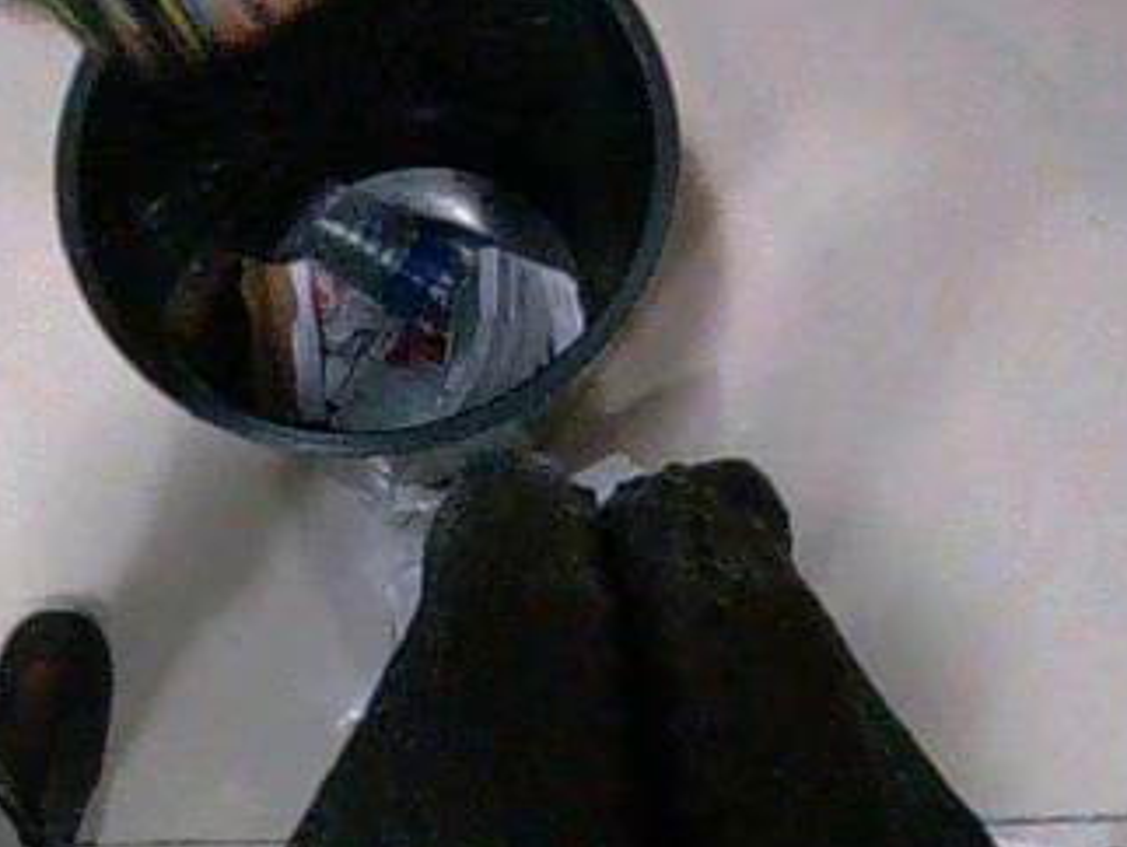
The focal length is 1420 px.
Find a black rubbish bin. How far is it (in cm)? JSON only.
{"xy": [488, 50], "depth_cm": 70.4}
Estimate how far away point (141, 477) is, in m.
0.775
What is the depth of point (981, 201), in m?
0.795
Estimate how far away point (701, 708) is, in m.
0.070
